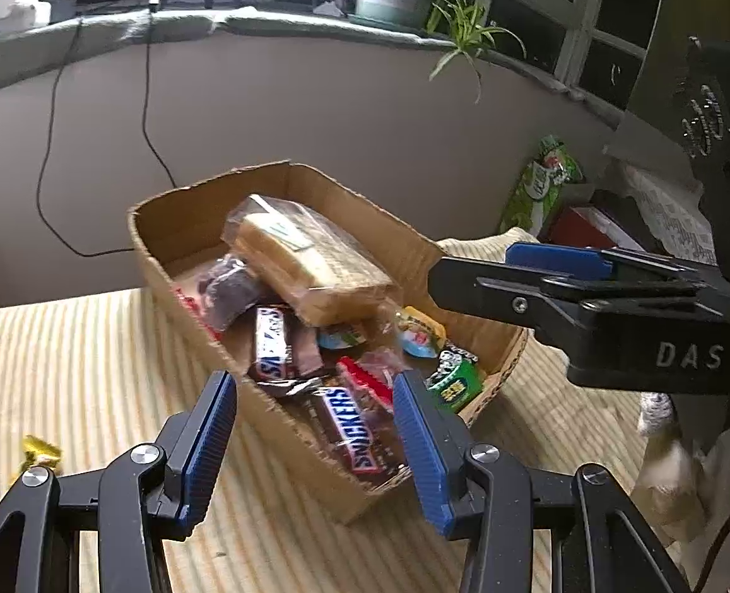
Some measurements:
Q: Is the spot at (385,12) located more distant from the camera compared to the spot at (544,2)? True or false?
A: false
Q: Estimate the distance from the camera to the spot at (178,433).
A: 8.3 cm
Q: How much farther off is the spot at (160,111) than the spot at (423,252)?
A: 13.5 cm
